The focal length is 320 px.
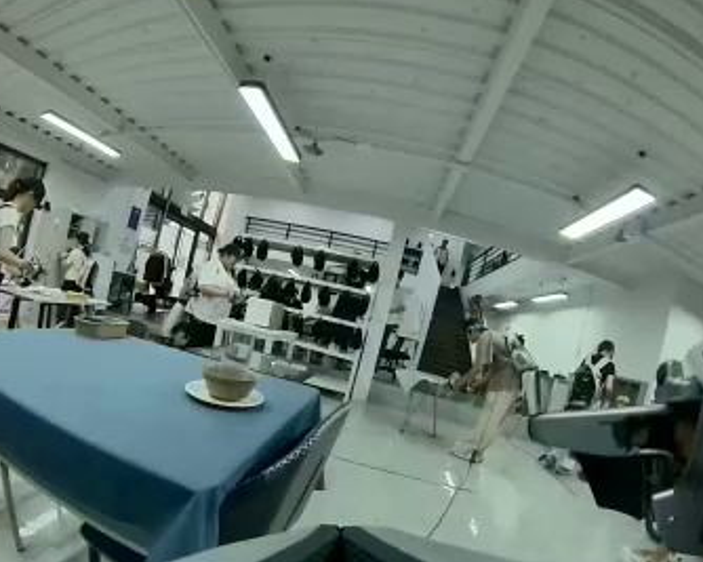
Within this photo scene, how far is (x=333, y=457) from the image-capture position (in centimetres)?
207.9

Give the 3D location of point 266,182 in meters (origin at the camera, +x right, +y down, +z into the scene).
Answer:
(-1.280, -1.555, 4.927)

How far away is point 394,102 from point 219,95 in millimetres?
1686

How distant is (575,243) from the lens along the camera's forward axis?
13.511 feet

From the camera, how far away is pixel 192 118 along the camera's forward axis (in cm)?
347.3

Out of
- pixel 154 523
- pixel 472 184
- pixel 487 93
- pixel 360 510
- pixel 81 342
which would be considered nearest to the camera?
pixel 154 523

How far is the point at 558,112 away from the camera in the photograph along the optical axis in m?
2.236

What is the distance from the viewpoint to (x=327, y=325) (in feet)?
12.937

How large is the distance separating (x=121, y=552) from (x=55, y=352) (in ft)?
1.502

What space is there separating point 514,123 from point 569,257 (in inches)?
102.67

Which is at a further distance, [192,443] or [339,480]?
[339,480]

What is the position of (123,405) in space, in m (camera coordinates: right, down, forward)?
(-0.350, 0.170, 0.391)

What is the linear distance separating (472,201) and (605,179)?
162.4cm

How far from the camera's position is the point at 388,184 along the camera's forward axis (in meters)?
4.326

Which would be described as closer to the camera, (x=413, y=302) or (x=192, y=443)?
(x=192, y=443)

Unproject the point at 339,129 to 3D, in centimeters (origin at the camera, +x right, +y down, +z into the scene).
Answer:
(-11.0, -159.2, 335.7)

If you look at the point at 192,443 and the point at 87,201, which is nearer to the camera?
the point at 192,443

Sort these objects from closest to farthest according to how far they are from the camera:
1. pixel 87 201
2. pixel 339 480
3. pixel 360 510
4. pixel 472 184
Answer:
pixel 360 510, pixel 339 480, pixel 472 184, pixel 87 201

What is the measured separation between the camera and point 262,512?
1.096ft

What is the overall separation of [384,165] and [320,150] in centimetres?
99.3

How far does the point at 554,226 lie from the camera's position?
3937mm

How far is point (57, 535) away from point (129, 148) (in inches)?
199.40

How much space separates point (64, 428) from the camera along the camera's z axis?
27.3 centimetres
